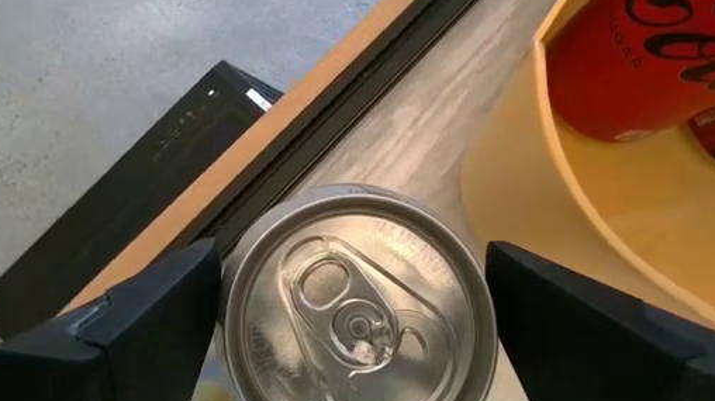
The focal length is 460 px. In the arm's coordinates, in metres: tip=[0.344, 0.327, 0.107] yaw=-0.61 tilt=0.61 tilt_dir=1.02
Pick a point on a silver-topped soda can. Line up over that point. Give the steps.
Silver-topped soda can: pixel (358, 308)
Spot straight below the gripper: (340, 262)
Offset right in the image ≈ 0.003 m
Offset up in the image ≈ -0.011 m
Image right, in the arm's axes = (cos(yaw), sin(yaw)) = (cos(-0.61), sin(-0.61)) = (0.820, -0.573)
Image up, in the arm's axes = (-sin(yaw), cos(yaw)) = (0.573, 0.820)
Move = offset right × image right + offset up × image up = 0.003 × (0.820, -0.573) + (-0.011) × (0.573, 0.820) = (-0.004, -0.011) m
Target = tip + move = (0.344, 0.327) + (-0.004, -0.011) = (0.340, 0.316) m
Distance to move = √((-0.004)² + (-0.011)²) = 0.012 m
Already lined up (within 0.02 m)? 0.012 < 0.02, so yes
